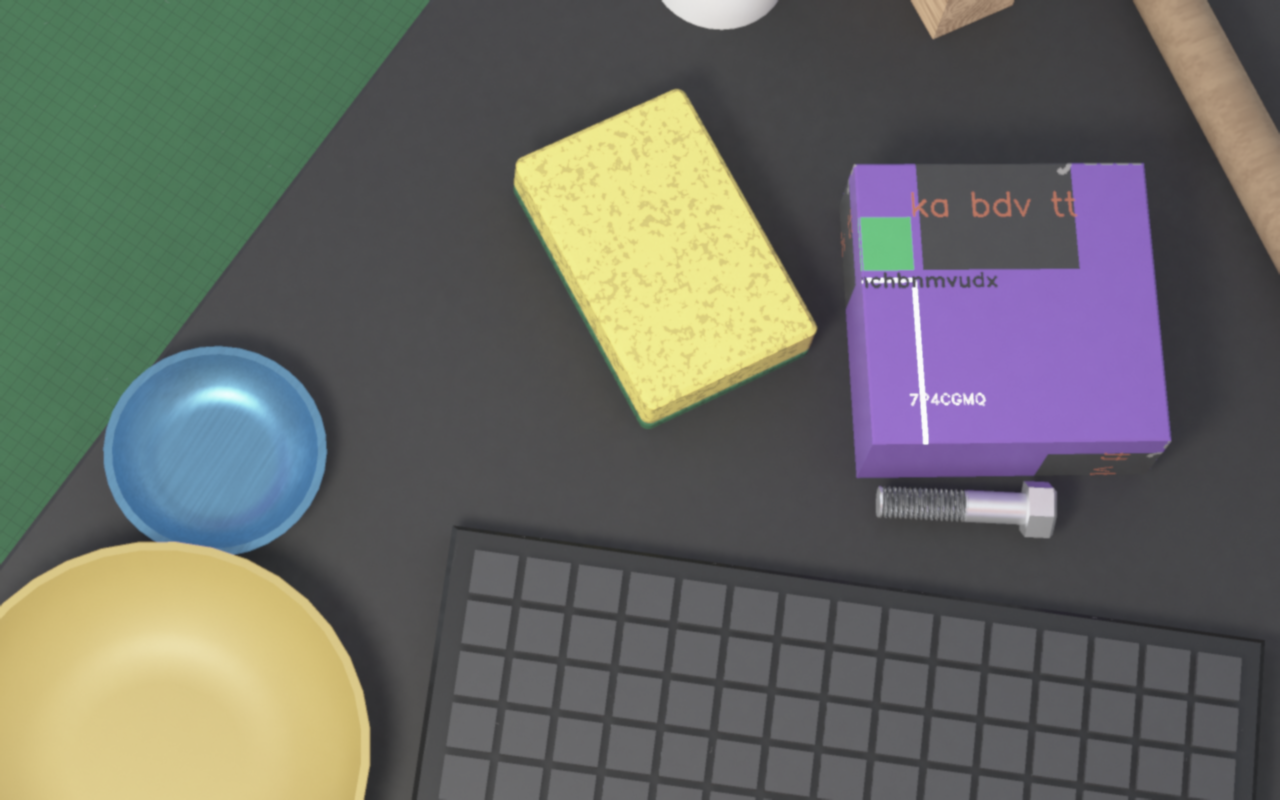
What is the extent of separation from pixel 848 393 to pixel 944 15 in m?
0.15

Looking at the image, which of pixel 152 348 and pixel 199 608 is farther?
pixel 152 348

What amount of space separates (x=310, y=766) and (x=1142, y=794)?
0.30m

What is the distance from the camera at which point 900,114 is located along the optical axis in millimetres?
1216

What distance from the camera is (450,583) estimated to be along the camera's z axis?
3.691 feet

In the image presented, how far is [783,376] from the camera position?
46.31 inches

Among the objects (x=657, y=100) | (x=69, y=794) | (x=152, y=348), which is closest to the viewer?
(x=69, y=794)

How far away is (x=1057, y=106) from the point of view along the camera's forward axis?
48.12 inches

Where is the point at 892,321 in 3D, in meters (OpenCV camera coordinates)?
(0.093, -0.029, 1.142)

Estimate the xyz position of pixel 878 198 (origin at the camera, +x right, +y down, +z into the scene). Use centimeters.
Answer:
(8.9, -7.5, 115.8)

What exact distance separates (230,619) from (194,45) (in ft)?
3.29

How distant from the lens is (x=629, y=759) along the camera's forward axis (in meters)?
1.11

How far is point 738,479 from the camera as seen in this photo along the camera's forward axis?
116.1cm

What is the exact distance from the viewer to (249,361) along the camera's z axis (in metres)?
1.14

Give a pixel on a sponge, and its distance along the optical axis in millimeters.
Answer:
(663, 258), 1159 millimeters

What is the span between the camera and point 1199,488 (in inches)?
46.25

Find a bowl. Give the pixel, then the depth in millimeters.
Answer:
(215, 450), 1145 millimeters

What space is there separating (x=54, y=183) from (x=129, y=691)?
3.137ft

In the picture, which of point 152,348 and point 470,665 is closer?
point 470,665
